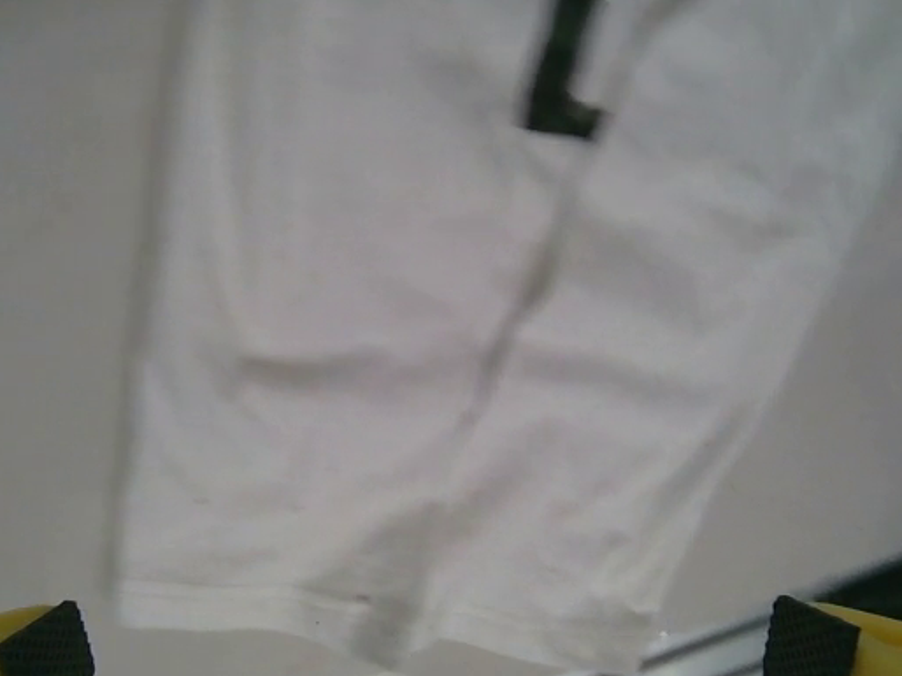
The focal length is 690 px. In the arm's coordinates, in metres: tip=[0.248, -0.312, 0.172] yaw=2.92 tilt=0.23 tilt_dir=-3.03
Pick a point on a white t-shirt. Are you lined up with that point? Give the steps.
White t-shirt: at (446, 313)
Spot straight below the gripper: (321, 323)
Gap right in the picture ~ 0.044 m
Gap up in the picture ~ 0.001 m
Picture right, in the arm's axes = (cos(yaw), sin(yaw)) = (cos(2.92), sin(2.92)) = (-0.976, 0.220)
Picture up, in the arm's axes = (-sin(yaw), cos(yaw)) = (-0.220, -0.976)
Move = gap right * picture right + gap up * picture up = 0.044 * (-0.976, 0.220) + 0.001 * (-0.220, -0.976) = (-0.043, 0.009) m
Goal = tip + move = (0.248, -0.312) + (-0.043, 0.009) = (0.205, -0.303) m
Distance to move = sqrt((-0.043)**2 + 0.009**2) = 0.044 m
Lined up (within 0.02 m)? 0.044 >= 0.02, so no
